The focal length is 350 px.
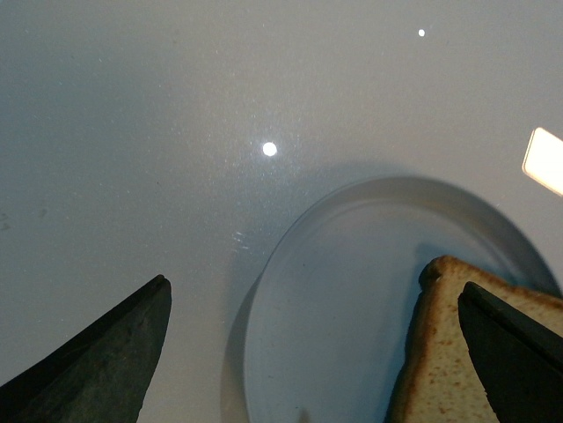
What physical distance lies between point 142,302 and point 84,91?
18.9cm

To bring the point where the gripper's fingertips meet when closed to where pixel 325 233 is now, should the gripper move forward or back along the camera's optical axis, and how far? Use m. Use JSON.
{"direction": "forward", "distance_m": 0.115}

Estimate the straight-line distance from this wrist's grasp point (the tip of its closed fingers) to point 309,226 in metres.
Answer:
0.114

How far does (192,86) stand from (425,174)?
174 mm

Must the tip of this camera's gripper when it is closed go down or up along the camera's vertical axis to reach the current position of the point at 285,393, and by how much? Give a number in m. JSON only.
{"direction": "down", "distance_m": 0.077}

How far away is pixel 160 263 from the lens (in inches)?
8.02

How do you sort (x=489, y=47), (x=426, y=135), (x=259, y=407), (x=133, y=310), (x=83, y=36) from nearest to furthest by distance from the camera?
(x=133, y=310) → (x=259, y=407) → (x=83, y=36) → (x=426, y=135) → (x=489, y=47)

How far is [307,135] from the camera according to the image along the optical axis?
0.240 m

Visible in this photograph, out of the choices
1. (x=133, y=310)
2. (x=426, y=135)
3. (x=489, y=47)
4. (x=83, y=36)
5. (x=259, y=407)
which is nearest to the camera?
(x=133, y=310)

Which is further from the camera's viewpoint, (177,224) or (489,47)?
(489,47)

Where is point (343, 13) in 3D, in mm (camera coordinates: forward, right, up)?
(274, 49, 158)

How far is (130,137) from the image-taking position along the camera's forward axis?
0.217 meters

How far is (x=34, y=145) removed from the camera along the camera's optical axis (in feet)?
0.676

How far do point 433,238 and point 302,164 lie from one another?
9.8 cm

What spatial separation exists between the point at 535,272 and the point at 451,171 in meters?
0.086

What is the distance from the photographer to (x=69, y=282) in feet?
0.636

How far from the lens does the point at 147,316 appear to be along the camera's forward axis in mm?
84

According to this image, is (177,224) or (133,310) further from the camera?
(177,224)

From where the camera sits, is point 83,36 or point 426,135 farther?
point 426,135

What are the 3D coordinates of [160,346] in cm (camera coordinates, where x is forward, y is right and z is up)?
(9.5, -3.3, -3.5)

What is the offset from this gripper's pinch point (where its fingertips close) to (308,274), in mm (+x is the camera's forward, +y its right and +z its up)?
(109, 8, -14)

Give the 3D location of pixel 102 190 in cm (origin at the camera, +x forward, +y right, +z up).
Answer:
(20.8, -10.6, 1.5)

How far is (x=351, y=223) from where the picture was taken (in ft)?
0.724

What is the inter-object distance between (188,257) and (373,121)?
0.160 meters

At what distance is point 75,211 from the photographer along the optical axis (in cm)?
20.2

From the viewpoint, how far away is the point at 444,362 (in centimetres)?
18.1

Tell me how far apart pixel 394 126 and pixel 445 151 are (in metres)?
0.044
